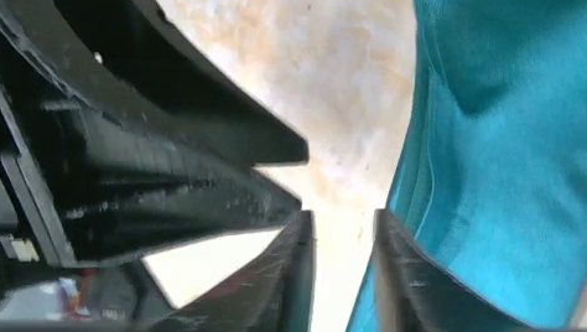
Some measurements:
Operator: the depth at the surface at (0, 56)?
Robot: I'd say 151 millimetres.
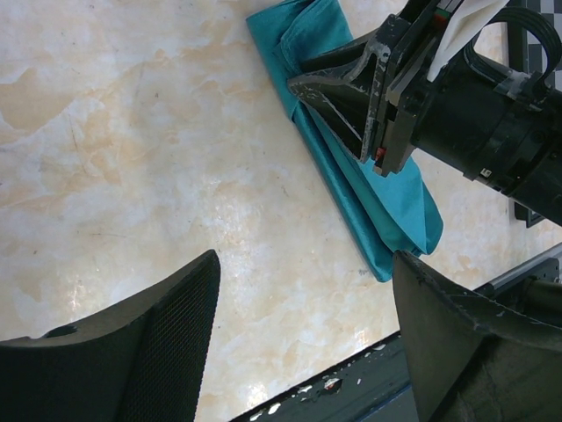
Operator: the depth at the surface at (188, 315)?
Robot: I'd say 110 millimetres.
